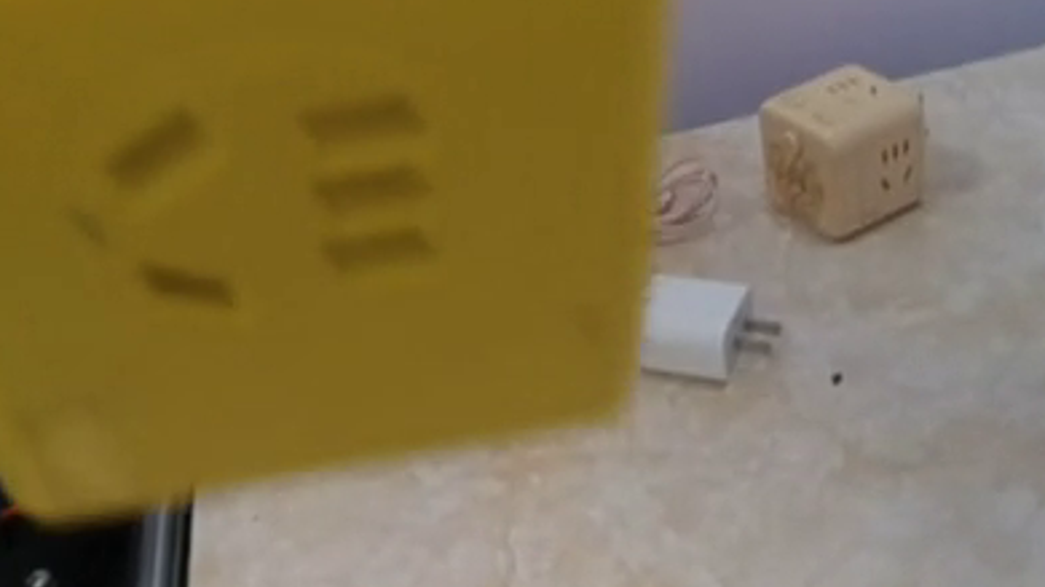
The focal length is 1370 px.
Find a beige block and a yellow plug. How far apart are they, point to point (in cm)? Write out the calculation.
Beige block: pixel (840, 135), depth ≈ 58.2 cm
Yellow plug: pixel (229, 25), depth ≈ 8.3 cm
Gap in the image plane ≈ 22.5 cm
Depth gap = 58.2 − 8.3 = 49.9 cm
Straight-line distance = √(gap in the image plane² + depth gap²) = √(22.5² + 49.9²) = 54.7 cm
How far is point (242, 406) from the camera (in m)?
0.108
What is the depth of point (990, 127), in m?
0.660
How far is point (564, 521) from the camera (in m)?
0.504
